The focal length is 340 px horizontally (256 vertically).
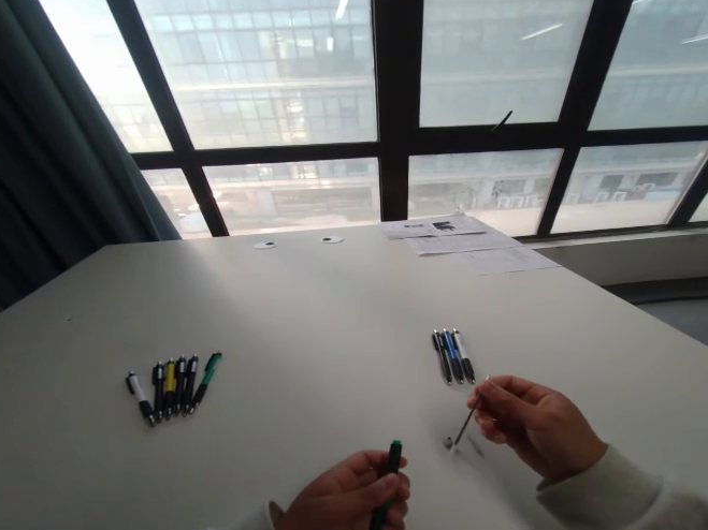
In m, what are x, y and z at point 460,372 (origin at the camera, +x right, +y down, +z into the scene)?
(0.150, 0.200, 0.437)

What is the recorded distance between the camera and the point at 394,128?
140.3 cm

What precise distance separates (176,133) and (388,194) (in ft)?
2.764

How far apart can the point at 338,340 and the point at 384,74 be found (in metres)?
1.310

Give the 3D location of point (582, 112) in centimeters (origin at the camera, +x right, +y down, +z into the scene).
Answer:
(96.5, -83.6, 150.4)

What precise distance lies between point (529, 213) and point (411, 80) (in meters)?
0.971

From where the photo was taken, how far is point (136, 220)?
1.333 m

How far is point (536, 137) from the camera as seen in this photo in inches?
61.63

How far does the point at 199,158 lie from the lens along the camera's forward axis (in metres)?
1.450

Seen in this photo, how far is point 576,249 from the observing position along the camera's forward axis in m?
1.758

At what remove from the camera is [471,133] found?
4.893 feet

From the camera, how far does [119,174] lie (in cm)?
127.8

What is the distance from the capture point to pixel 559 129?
5.002ft

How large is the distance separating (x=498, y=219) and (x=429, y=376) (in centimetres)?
162.3

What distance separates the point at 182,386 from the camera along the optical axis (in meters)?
0.456

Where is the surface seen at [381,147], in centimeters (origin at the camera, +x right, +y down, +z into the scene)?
(11.8, -61.4, 146.7)
